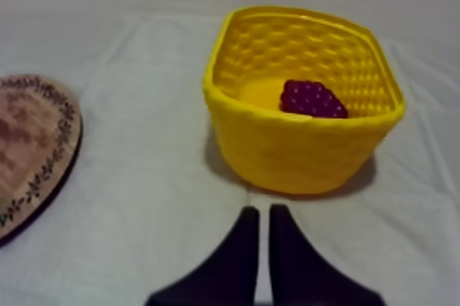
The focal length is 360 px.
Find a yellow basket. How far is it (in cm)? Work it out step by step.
Location: (290, 155)
Endpoints: (203, 78), (393, 126)
Apparent size = sqrt((393 - 203)**2 + (126 - 78)**2) = 196 px
Actual size ~ 16.1 cm
Depth = focal length * actual size / apparent size = 360 * 16.1 / 196 = 29.6 cm
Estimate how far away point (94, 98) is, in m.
0.411
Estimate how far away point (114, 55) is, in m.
0.487
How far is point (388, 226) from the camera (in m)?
0.329
